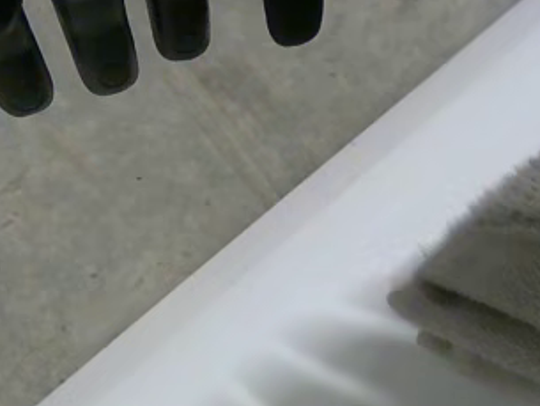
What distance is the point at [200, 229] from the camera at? 604 mm
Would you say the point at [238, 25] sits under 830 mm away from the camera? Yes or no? Yes
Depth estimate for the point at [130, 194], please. 590 mm
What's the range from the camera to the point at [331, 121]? 636 mm
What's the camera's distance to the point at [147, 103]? 596 mm
